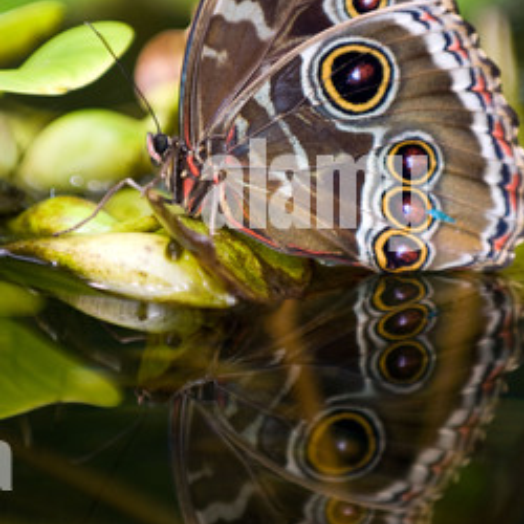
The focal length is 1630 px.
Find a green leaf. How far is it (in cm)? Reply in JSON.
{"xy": [84, 151], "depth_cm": 30.6}
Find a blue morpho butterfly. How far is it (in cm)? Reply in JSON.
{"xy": [346, 74], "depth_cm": 28.0}
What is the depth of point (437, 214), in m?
0.285
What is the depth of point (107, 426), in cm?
23.3
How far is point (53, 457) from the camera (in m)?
0.225
